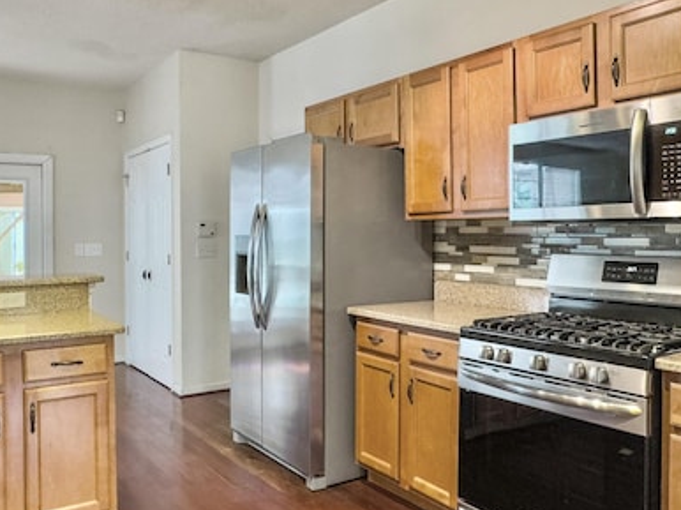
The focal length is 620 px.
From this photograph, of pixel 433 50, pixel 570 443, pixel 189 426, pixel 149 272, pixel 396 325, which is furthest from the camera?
pixel 149 272

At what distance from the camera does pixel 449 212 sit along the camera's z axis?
3021 mm

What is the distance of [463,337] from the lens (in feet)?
8.26

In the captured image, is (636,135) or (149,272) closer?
(636,135)

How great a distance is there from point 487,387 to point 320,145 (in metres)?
1.42

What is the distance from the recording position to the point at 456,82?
2.95 meters

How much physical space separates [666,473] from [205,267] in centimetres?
370

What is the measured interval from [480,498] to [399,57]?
2.51 metres

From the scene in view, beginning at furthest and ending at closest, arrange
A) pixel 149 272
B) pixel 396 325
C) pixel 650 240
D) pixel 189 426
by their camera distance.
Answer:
pixel 149 272 > pixel 189 426 > pixel 396 325 > pixel 650 240

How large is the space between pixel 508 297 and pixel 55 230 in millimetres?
4476

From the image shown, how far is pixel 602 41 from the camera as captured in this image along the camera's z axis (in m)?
2.33

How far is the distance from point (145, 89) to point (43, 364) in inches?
142

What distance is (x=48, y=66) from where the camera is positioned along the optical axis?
17.0 ft

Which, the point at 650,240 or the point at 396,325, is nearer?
the point at 650,240

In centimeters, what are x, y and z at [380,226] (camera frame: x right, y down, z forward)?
(21, -15, 333)

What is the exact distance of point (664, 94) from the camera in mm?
2171

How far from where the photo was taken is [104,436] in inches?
104

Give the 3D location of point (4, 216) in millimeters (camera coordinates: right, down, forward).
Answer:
(-3068, -356, 5648)

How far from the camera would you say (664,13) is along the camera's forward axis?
7.04 feet

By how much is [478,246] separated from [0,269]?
176 inches

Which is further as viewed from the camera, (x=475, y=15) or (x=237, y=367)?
(x=237, y=367)

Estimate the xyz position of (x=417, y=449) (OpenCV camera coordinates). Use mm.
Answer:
(344, 870, 2834)

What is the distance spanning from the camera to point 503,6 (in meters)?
3.09
